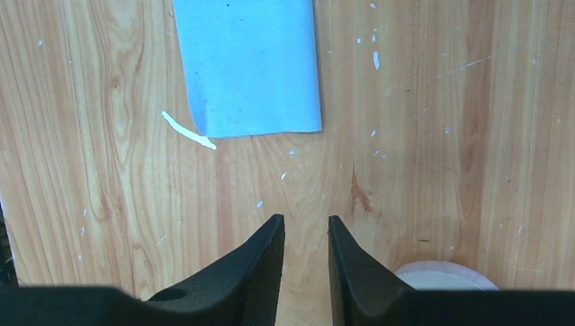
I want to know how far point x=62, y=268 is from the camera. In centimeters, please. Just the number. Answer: 23.7
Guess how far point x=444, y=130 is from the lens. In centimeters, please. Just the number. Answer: 20.4
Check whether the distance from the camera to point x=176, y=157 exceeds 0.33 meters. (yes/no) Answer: No
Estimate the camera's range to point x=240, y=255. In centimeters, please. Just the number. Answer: 10.4
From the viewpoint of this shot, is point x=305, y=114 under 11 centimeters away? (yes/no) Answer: No
